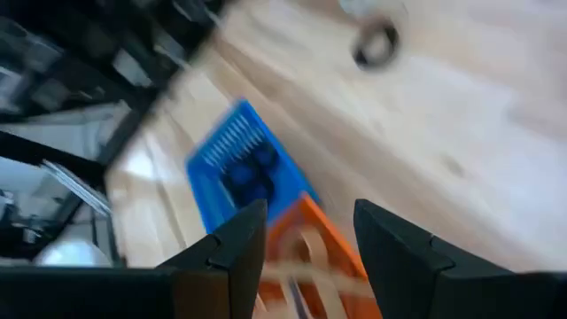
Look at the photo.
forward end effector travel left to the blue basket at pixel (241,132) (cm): 24.9
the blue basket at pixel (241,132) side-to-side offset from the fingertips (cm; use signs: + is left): 6.4
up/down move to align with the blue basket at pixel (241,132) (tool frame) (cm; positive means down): 3.5
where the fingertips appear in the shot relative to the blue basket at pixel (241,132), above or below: below
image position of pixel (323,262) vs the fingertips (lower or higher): lower
